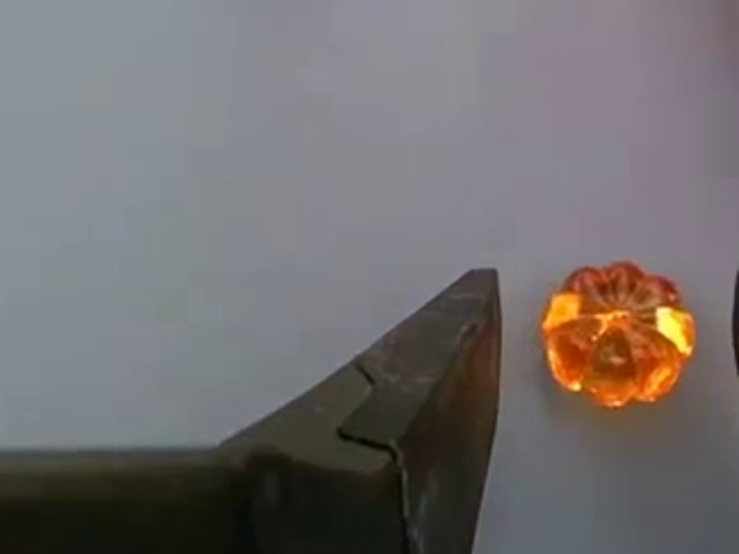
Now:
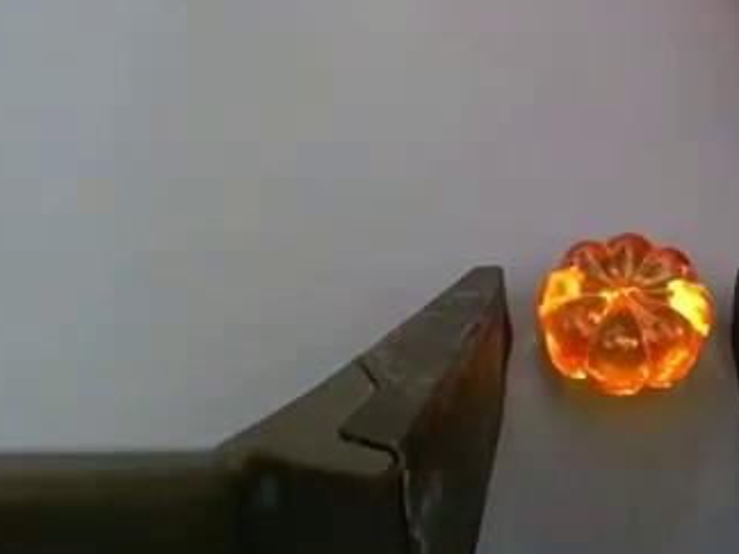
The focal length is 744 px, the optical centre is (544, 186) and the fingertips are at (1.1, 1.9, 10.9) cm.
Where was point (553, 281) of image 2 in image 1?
[555, 302]
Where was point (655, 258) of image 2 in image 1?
[646, 286]
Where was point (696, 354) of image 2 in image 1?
[679, 372]
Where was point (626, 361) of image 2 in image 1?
[616, 376]
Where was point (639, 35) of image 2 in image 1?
[643, 76]
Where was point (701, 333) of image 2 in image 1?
[684, 354]
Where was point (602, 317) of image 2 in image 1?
[597, 337]
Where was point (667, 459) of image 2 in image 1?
[653, 463]
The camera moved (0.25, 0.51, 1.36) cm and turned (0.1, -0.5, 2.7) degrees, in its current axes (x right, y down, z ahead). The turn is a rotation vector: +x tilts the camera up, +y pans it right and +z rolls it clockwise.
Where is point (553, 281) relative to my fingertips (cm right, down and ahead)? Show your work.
Same point in image 1: (555, 302)
Lens distortion: small
Without the rotation = (555, 302) rotated by (-0.1, 0.5, -2.7) degrees = (567, 303)
Parallax in y = 303 - 281 = 22 px
Pixels from centre = 303 - 186 = 117 px
Depth = (focal length * move down - pixels from centre * move ahead) / parallax = (744 * 0.51 - 117 * 1.36) / 22 = (379.44 - 159.12) / 22 = 220.32 / 22 = 10.0 cm
Right of the camera = (x - centre x) * depth / focal length = (553 - 544) * 10.0 / 744 = 0.1 cm
Down from the camera = (y - centre y) * depth / focal length = (281 - 186) * 10.0 / 744 = 1.3 cm
From the fingertips = (right, down, depth) - fingertips = (0.1, 1.3, 10.0) - (1.1, 1.9, 10.9) = (-1.0, -0.6, -0.9) cm
Between the fingers? yes
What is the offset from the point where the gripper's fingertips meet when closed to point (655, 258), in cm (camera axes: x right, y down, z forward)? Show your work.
Same point in image 1: (646, 286)
Lens distortion: small
Without the rotation = (646, 286) rotated by (-0.1, 0.5, -2.7) degrees = (657, 282)
Parallax in y = 282 - 258 = 24 px
Pixels from centre = 282 - 186 = 96 px
Depth = (focal length * move down - pixels from centre * move ahead) / parallax = (744 * 0.51 - 96 * 1.36) / 24 = (379.44 - 130.56) / 24 = 248.88 / 24 = 10.4 cm
Right of the camera = (x - centre x) * depth / focal length = (655 - 544) * 10.4 / 744 = 1.6 cm
Down from the camera = (y - centre y) * depth / focal length = (258 - 186) * 10.4 / 744 = 1.0 cm
From the fingertips = (right, down, depth) - fingertips = (1.6, 1.0, 10.4) - (1.1, 1.9, 10.9) = (0.5, -0.9, -0.5) cm
Between the fingers? maybe
